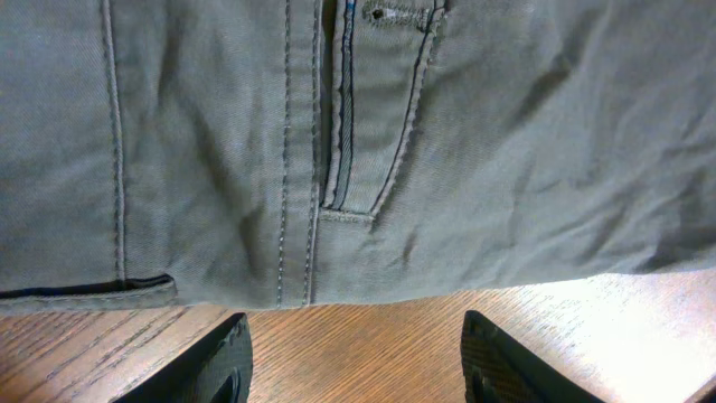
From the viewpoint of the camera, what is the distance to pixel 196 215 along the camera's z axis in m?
0.116

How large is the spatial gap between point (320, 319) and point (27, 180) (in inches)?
4.14

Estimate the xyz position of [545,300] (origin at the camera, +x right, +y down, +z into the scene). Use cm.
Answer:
(9.8, 5.2, 19.1)

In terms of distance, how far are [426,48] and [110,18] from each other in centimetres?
9.5

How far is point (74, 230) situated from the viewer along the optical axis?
10.7cm

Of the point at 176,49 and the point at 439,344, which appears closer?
the point at 176,49

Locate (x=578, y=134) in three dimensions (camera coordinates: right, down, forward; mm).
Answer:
(96, -29, 157)

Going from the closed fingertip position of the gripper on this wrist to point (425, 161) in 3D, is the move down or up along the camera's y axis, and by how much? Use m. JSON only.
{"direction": "up", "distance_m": 0.049}

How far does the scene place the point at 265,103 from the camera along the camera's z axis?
113mm

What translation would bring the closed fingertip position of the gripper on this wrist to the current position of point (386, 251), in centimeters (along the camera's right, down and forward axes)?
(1.2, -1.5, 4.5)

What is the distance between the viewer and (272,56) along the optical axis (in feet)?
0.362

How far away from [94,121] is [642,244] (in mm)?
254

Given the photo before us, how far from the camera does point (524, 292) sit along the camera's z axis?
7.20 inches

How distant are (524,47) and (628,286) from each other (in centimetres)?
16.3

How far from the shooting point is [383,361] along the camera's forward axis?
0.165 meters

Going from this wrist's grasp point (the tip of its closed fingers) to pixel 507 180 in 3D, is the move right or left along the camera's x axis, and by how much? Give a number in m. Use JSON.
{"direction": "right", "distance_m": 0.062}

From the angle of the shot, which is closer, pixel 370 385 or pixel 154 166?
pixel 154 166

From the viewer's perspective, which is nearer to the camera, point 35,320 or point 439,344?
point 35,320

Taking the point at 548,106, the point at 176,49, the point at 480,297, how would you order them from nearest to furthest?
1. the point at 176,49
2. the point at 548,106
3. the point at 480,297

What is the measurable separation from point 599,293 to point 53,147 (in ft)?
0.837

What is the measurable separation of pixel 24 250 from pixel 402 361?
0.147 metres

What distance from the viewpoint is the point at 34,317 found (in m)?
0.111

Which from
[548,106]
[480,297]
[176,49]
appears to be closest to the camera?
[176,49]

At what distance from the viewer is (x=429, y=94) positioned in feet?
0.426

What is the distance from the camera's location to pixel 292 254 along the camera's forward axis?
0.416 ft

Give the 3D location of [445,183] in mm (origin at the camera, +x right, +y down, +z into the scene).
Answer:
(33, -7, 138)

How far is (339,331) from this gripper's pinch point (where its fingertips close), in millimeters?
61
